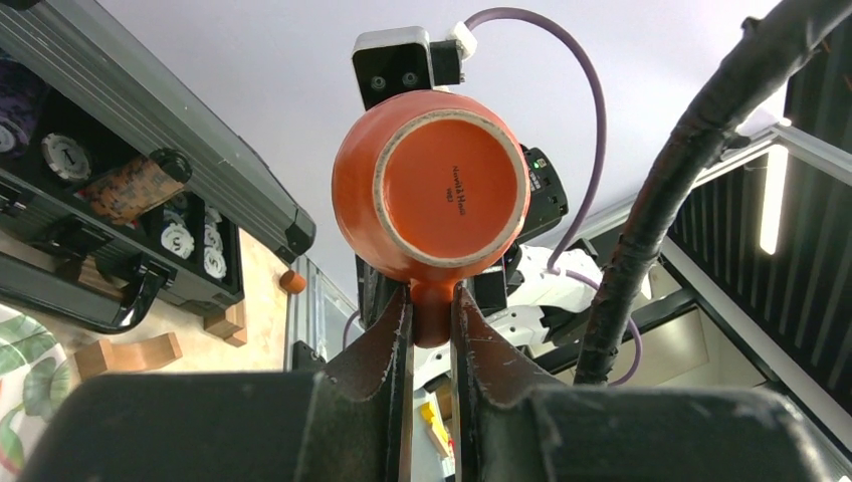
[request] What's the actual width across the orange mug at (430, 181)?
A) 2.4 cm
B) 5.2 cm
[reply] B
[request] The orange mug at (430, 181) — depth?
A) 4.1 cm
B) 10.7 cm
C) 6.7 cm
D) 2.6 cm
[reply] B
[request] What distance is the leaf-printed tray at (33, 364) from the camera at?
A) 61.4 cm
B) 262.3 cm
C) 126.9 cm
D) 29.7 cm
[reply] D
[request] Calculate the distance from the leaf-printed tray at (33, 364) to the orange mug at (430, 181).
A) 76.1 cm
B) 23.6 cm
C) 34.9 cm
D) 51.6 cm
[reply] C
